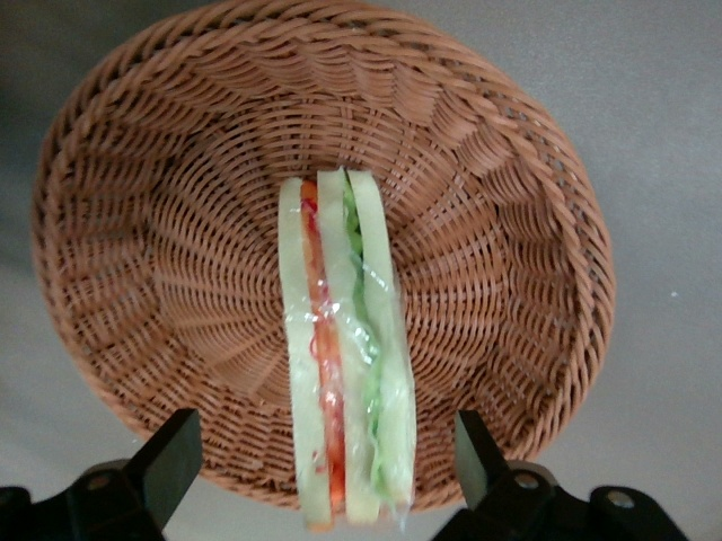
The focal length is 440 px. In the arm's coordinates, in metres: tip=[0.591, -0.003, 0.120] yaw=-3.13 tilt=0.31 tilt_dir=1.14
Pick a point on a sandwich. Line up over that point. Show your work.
Sandwich: at (344, 339)
Spot straight below the gripper: (336, 398)
Gap right in the image ≈ 0.001 m
Gap up in the image ≈ 0.015 m
Image right, in the arm's axes = (cos(yaw), sin(yaw)) = (cos(-3.13), sin(-3.13)) = (-1.000, -0.012)
Image up, in the arm's axes = (-sin(yaw), cos(yaw)) = (0.012, -1.000)
Move = gap right · image right + gap up · image up = 0.001 · (-1.000, -0.012) + 0.015 · (0.012, -1.000) = (-0.001, -0.015) m
New position = tip + move = (0.591, -0.003) + (-0.001, -0.015) = (0.590, -0.018) m
Length of the move = √((-0.001)² + (-0.015)²) = 0.015 m
Lined up before moving (within 0.02 m)? 0.015 < 0.02, so yes
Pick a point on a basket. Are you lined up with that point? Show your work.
Basket: at (146, 224)
Spot straight below the gripper: (336, 398)
Gap right in the image ≈ -0.131 m
Gap up in the image ≈ 0.035 m
Image right, in the arm's axes = (cos(yaw), sin(yaw)) = (cos(-3.13), sin(-3.13)) = (-1.000, -0.012)
Image up, in the arm's axes = (-sin(yaw), cos(yaw)) = (0.012, -1.000)
Move = gap right · image right + gap up · image up = -0.131 · (-1.000, -0.012) + 0.035 · (0.012, -1.000) = (0.131, -0.033) m
New position = tip + move = (0.591, -0.003) + (0.131, -0.033) = (0.722, -0.036) m
Length of the move = √(0.131² + (-0.033)²) = 0.135 m
Lined up (within 0.02 m)? 0.135 ≥ 0.02, so no
